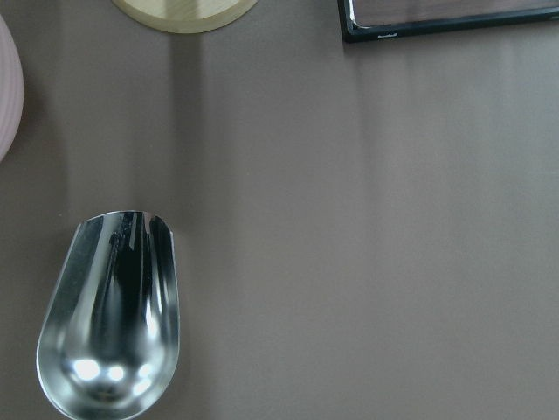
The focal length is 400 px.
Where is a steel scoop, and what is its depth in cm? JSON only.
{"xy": [109, 315], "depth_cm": 28.4}
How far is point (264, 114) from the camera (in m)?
0.32
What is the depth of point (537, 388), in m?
0.33
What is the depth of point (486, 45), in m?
0.33
